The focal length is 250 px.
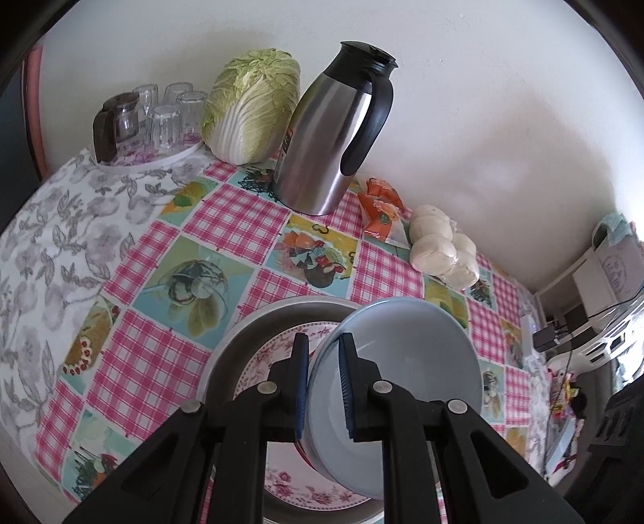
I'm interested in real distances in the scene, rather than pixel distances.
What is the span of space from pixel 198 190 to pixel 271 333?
10.68 inches

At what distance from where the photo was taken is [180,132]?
1.104 ft

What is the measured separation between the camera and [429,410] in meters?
0.072

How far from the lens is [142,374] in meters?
0.190

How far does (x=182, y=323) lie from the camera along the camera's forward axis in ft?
0.773

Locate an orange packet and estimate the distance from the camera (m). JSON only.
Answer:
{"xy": [380, 206], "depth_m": 0.402}

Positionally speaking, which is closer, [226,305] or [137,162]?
[226,305]

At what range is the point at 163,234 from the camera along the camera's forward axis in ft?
0.915

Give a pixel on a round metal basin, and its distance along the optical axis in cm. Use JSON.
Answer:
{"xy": [258, 323], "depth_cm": 20.8}

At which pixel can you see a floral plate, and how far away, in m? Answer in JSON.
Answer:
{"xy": [278, 351], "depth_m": 0.214}

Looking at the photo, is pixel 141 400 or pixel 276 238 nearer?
pixel 141 400

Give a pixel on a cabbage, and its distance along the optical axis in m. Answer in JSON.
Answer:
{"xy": [250, 109], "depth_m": 0.285}

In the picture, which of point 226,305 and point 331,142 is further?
point 331,142

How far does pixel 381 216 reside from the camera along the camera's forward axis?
0.388 metres

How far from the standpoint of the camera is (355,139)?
0.245m

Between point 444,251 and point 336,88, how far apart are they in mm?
291

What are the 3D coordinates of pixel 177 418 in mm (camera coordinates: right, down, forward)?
(-46, 45, 60)

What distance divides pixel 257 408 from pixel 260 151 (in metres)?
0.400

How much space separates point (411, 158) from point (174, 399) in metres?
0.576

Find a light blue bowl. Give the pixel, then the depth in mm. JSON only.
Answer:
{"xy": [411, 363], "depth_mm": 158}

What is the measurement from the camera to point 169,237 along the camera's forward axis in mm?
280

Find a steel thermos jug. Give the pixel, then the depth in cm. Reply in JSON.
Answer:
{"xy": [334, 133], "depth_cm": 28.7}

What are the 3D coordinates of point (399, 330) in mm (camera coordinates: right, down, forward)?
(51, 35, 153)
